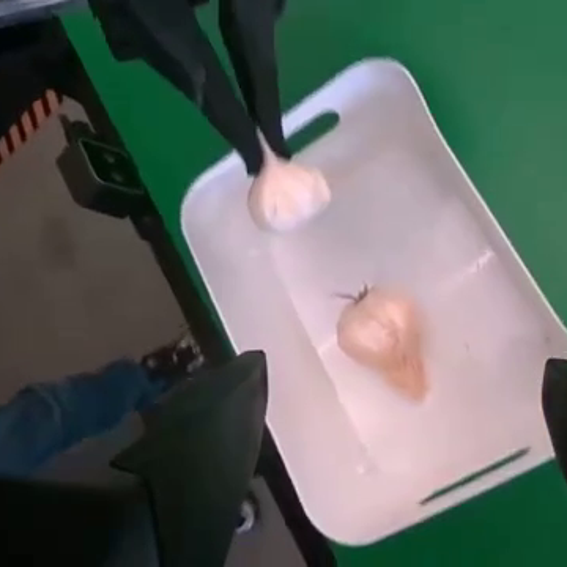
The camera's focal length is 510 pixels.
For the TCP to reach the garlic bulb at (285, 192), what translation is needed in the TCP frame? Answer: Left: 4.1 centimeters, up: 2.0 centimeters, forward: 10.5 centimeters
